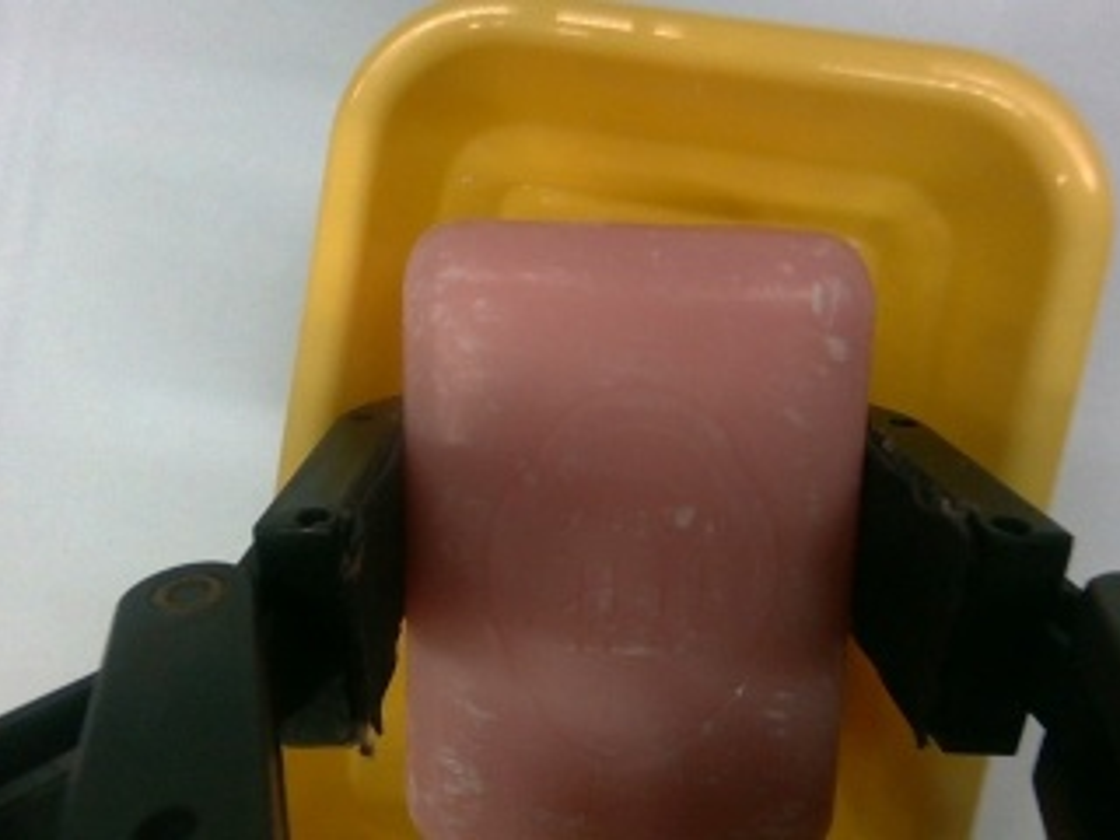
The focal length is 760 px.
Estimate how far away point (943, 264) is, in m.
0.10
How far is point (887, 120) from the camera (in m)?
0.09
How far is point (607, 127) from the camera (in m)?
0.10
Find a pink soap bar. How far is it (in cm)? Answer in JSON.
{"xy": [635, 358], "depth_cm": 7.0}
